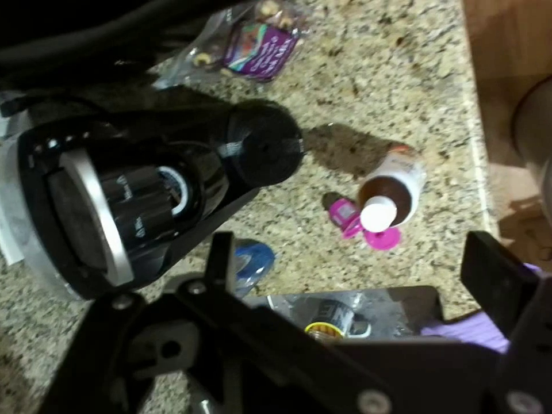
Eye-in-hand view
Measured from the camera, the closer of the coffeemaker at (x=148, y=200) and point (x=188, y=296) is point (x=188, y=296).
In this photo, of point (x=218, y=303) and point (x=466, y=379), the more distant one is point (x=218, y=303).
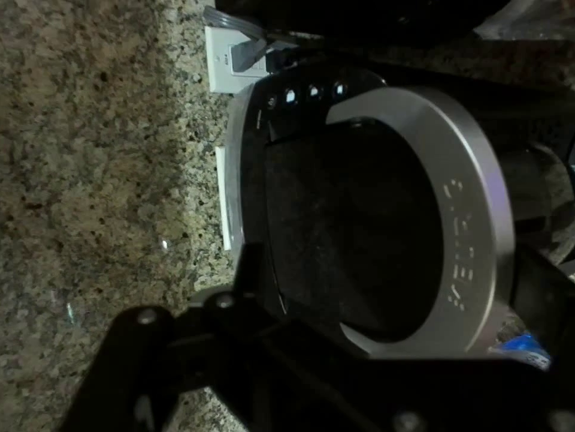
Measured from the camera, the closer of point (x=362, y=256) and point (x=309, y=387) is point (x=309, y=387).
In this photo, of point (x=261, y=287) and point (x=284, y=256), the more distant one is point (x=284, y=256).
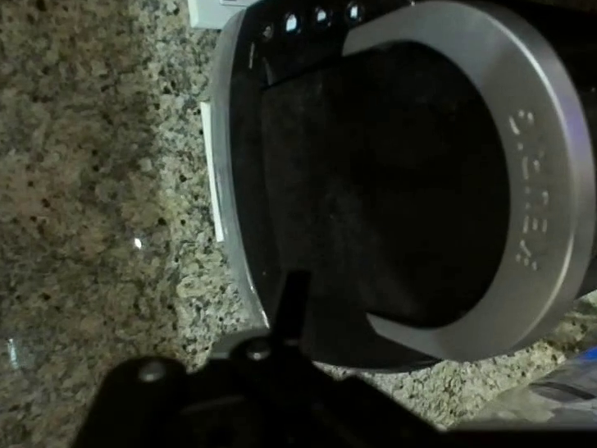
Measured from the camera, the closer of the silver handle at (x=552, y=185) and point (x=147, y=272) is the silver handle at (x=552, y=185).
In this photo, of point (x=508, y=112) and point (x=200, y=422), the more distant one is point (x=508, y=112).
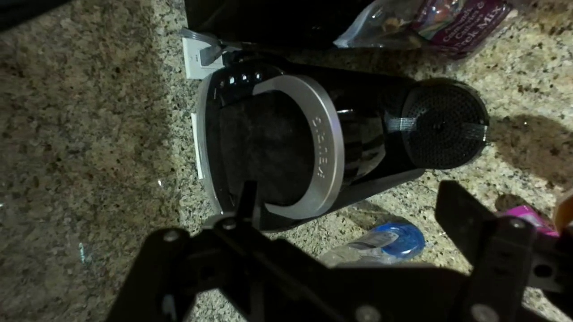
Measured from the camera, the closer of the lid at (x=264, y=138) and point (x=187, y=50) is the lid at (x=264, y=138).
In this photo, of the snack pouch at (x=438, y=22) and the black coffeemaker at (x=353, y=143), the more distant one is the snack pouch.
